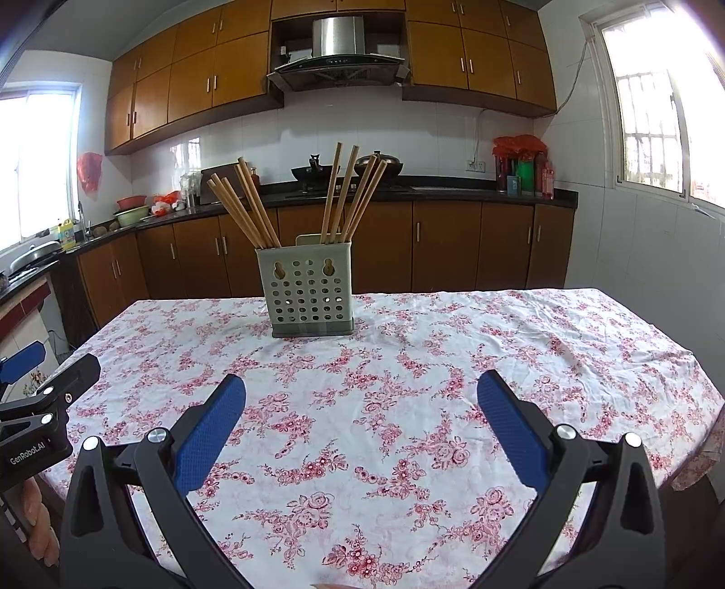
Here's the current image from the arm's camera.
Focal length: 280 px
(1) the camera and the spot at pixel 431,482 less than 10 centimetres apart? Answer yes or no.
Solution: no
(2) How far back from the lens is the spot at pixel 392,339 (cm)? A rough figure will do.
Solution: approximately 40 centimetres
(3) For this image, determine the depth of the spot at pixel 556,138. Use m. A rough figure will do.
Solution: approximately 1.42 metres
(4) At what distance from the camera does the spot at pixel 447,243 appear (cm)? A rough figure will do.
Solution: approximately 150 centimetres
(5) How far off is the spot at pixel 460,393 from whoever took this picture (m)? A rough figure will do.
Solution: approximately 0.28 metres
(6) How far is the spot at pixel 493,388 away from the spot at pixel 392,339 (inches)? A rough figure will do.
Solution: approximately 12 inches
